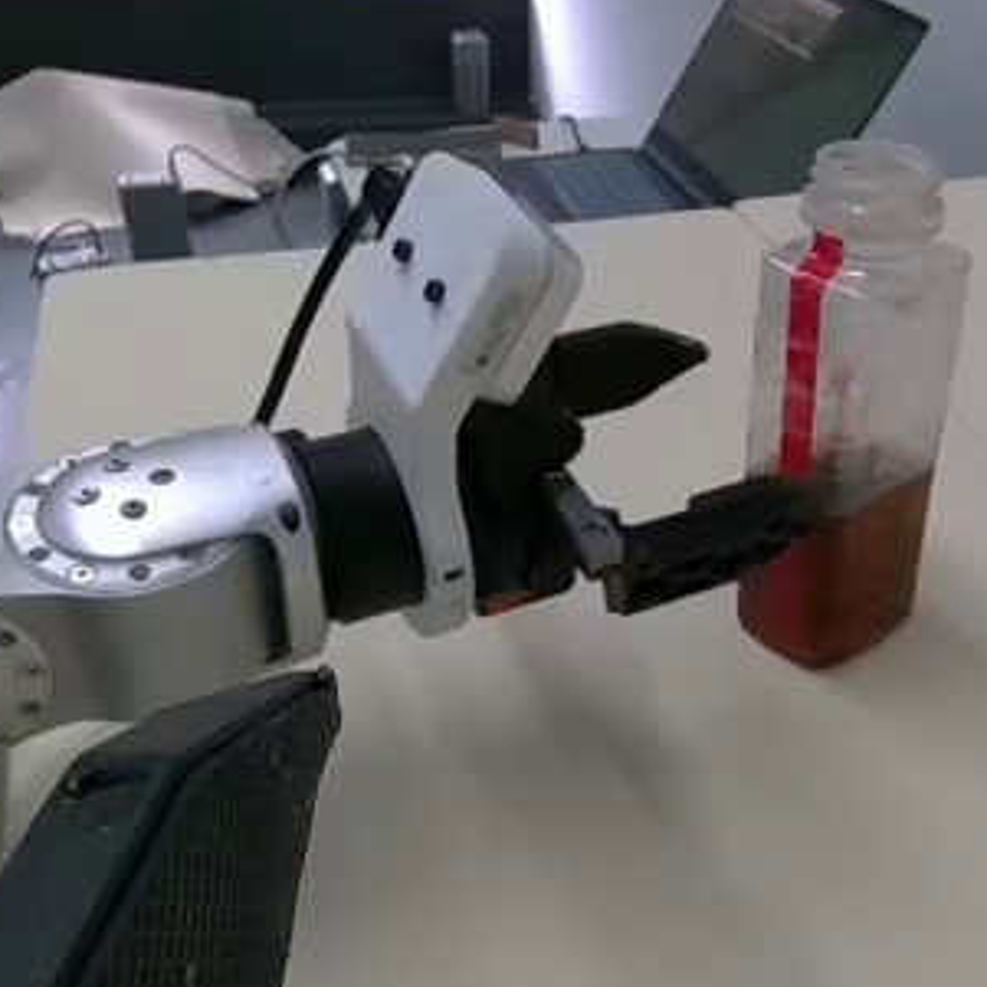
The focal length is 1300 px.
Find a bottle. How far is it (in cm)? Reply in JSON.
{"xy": [860, 296], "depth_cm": 34.7}
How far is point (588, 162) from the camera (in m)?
1.080
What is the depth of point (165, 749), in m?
0.078
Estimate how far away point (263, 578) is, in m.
0.299
